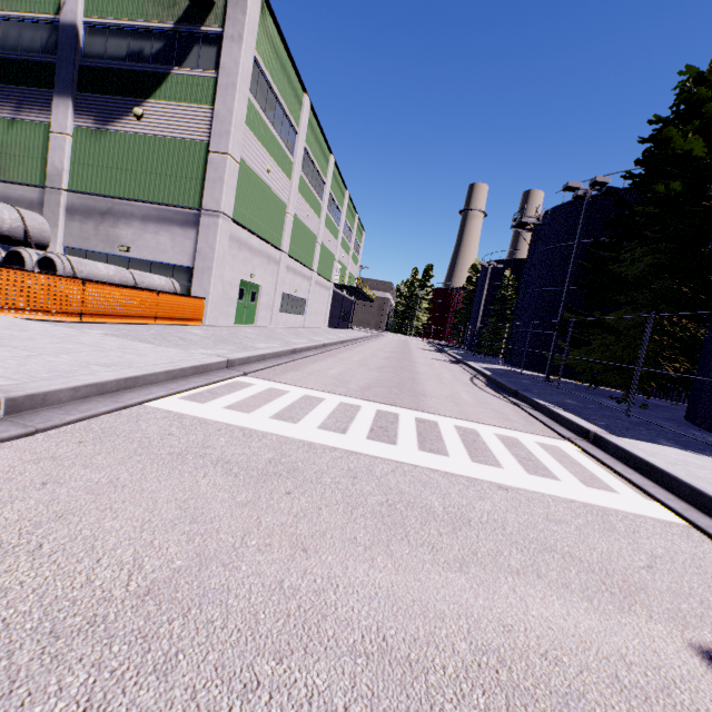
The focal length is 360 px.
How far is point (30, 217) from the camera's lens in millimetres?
15477

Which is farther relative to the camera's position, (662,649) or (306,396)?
(306,396)

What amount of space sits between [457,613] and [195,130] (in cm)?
1957

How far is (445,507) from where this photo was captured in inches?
129

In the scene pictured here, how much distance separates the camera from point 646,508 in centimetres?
409

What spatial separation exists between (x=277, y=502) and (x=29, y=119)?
23.9 metres

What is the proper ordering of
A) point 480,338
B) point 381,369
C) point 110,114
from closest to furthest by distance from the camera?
point 381,369 < point 110,114 < point 480,338

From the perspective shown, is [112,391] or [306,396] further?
[306,396]

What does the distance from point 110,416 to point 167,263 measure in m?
14.7

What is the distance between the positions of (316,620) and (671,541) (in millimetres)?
3598

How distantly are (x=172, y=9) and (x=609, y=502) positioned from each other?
23.1 meters

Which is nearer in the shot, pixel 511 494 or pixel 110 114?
pixel 511 494

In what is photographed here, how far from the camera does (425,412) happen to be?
23.5 feet

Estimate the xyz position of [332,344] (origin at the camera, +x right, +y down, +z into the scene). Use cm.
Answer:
(-123, -60, 1836)

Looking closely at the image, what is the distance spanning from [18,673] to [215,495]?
1.47 meters

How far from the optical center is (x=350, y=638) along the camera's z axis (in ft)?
5.80

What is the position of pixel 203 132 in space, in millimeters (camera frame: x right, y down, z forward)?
(-6791, -9903, 15805)

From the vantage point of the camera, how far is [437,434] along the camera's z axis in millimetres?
5652

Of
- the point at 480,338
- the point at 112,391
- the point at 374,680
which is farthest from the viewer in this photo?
the point at 480,338

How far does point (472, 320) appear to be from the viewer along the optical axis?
164ft

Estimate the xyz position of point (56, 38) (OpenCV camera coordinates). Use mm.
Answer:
(-13949, -14777, 16562)

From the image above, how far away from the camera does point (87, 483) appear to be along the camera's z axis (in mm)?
2680

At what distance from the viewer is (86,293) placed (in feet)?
33.1
